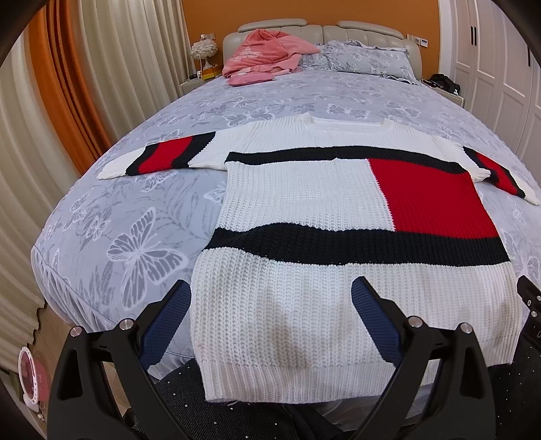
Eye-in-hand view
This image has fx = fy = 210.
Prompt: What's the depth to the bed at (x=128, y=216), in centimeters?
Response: 30cm

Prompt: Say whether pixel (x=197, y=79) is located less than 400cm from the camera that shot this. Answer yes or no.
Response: Yes

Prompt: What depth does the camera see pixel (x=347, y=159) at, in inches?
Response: 13in

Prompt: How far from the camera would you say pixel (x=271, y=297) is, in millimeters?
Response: 184mm

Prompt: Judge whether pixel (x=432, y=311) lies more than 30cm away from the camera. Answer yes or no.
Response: No

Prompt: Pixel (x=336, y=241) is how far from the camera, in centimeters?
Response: 22cm

